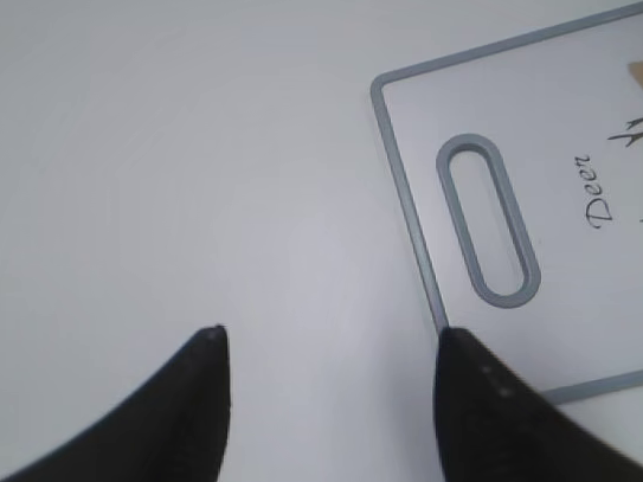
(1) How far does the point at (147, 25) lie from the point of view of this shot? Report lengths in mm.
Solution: around 424 millimetres
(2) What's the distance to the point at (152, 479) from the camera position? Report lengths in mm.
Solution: around 76 millimetres
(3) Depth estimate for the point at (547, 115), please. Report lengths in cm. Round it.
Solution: around 36 centimetres
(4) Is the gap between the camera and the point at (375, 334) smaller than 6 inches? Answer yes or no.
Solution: no
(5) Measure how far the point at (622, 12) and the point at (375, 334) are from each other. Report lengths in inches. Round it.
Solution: around 10 inches
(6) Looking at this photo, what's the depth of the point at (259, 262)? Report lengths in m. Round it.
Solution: around 0.38 metres
